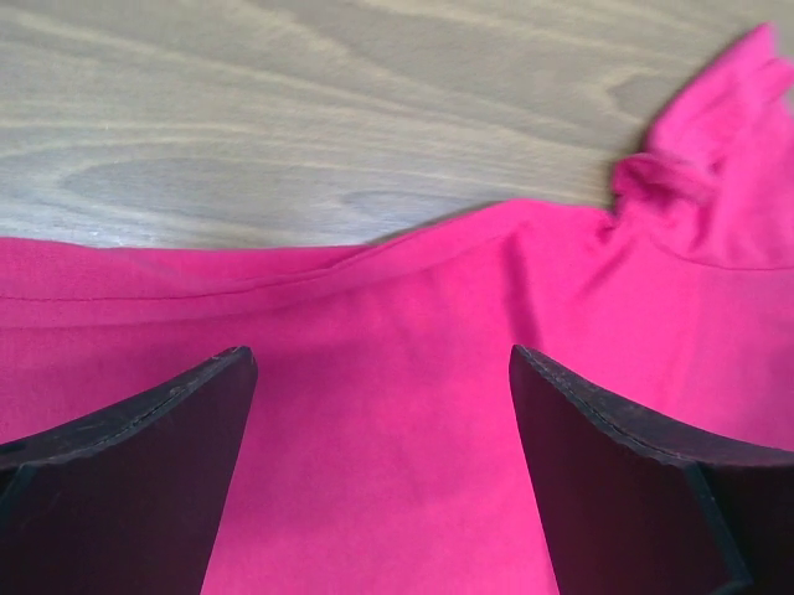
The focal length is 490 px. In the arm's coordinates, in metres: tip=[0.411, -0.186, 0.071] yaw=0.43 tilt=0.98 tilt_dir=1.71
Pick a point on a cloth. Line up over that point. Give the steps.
Cloth: at (381, 480)
Spot straight below the gripper: (337, 349)
Error right in the picture ≈ 0.021 m
Error up in the picture ≈ -0.056 m
Picture right, in the arm's axes = (cos(yaw), sin(yaw)) = (cos(0.43), sin(0.43)) = (0.909, 0.417)
Picture up, in the arm's axes = (-sin(yaw), cos(yaw)) = (-0.417, 0.909)
Move = error right × picture right + error up × picture up = 0.021 × (0.909, 0.417) + (-0.056) × (-0.417, 0.909) = (0.042, -0.042) m
New position = tip + move = (0.411, -0.186) + (0.042, -0.042) = (0.453, -0.228) m
Length of the move = √(0.042² + (-0.042)²) = 0.059 m
Lined up to begin with (within 0.02 m)? 0.059 ≥ 0.02, so no
